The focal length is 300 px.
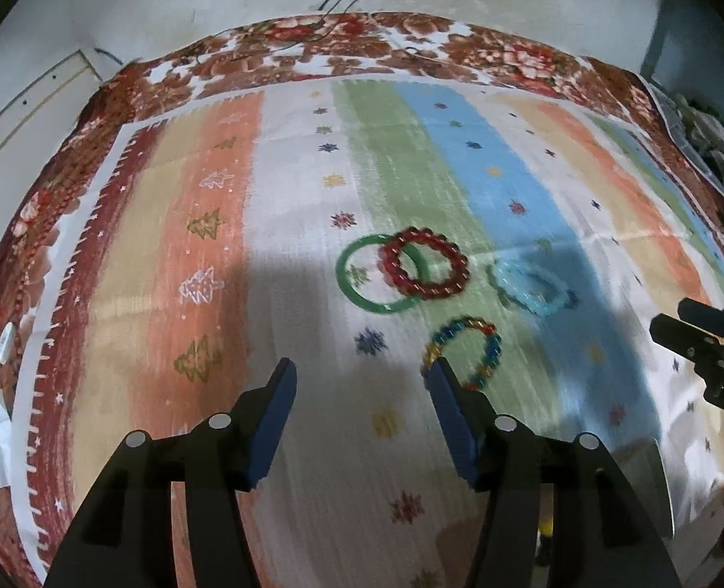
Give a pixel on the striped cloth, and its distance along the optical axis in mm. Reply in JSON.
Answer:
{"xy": [220, 282], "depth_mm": 233}

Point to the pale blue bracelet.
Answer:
(528, 287)

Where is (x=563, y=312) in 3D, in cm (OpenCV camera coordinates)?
(18.1, 1.7, 22.6)

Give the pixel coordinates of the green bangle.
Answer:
(357, 292)

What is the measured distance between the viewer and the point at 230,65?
493 mm

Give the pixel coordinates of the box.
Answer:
(660,487)

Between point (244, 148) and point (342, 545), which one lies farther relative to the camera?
point (244, 148)

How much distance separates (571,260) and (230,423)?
0.321 m

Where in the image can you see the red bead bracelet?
[425,270]

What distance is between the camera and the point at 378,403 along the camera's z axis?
0.188 meters

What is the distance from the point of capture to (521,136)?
14.82 inches

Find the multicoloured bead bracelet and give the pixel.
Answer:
[464,350]

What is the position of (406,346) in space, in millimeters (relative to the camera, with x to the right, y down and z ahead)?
(31, 37, 210)

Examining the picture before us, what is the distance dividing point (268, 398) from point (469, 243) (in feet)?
0.752

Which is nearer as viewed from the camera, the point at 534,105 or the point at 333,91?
the point at 333,91

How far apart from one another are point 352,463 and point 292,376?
0.089 m

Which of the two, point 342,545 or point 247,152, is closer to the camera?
point 342,545

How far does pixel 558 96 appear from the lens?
21.18 inches

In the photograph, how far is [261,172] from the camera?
0.304m

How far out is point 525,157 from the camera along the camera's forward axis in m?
0.344

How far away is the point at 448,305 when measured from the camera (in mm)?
228

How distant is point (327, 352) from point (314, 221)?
0.411 ft

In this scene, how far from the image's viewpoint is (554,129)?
414 mm
